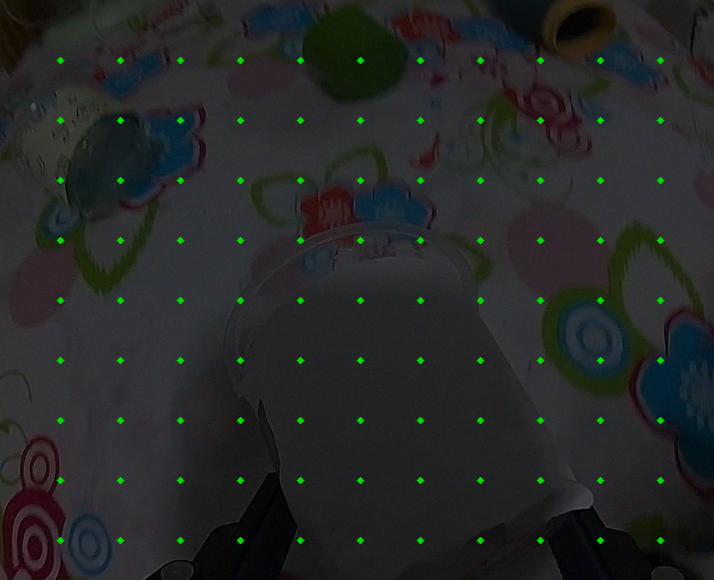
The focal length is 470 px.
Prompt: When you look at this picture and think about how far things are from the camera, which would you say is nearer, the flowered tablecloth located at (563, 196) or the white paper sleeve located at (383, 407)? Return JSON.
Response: {"result": "white paper sleeve"}

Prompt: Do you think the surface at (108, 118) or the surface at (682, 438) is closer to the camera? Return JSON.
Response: {"result": "surface at (682, 438)"}

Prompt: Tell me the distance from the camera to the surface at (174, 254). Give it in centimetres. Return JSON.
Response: {"result_cm": 23.0}

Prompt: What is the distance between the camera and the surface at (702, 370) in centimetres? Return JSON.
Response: {"result_cm": 18.0}

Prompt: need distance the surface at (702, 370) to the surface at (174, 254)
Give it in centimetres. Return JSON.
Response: {"result_cm": 27.5}

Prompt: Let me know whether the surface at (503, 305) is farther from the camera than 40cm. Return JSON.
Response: {"result": false}

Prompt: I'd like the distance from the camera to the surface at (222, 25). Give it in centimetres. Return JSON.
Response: {"result_cm": 35.7}

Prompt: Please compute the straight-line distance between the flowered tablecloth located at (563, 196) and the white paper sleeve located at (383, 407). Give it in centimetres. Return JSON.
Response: {"result_cm": 20.0}

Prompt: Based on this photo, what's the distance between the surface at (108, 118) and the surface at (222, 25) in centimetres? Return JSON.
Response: {"result_cm": 20.4}

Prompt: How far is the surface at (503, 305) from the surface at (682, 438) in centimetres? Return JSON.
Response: {"result_cm": 10.6}

